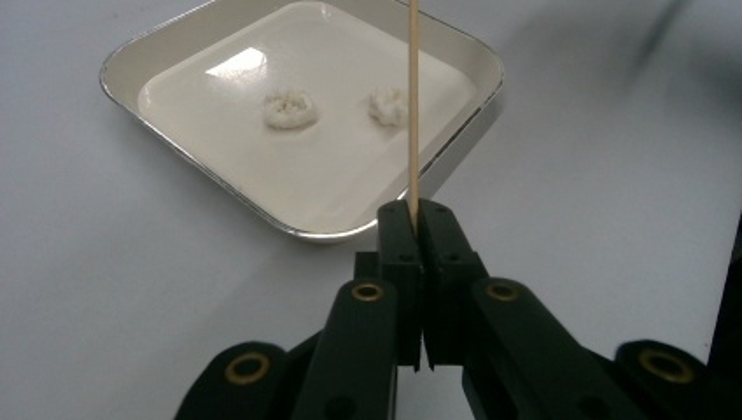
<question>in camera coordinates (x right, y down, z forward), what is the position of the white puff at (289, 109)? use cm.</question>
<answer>-3.7, -4.6, 17.2</answer>
